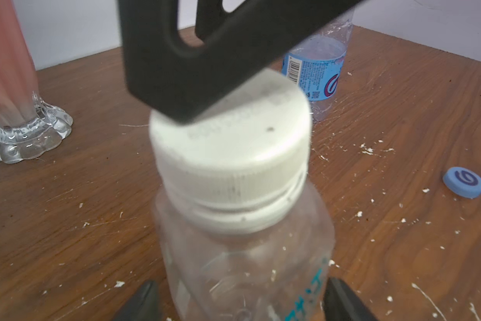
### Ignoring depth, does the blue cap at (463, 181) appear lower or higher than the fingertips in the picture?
higher

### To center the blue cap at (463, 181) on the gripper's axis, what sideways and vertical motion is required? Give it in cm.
right 22.9 centimeters; down 6.6 centimeters

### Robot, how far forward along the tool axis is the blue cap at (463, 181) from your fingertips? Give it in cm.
15.3 centimeters

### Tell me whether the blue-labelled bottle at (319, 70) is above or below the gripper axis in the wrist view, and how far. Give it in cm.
up 1.8 centimeters

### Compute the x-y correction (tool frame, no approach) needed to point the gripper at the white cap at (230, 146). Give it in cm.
left 0.2 centimeters; up 5.9 centimeters

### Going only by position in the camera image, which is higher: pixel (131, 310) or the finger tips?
the finger tips

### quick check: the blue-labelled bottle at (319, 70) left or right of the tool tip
right

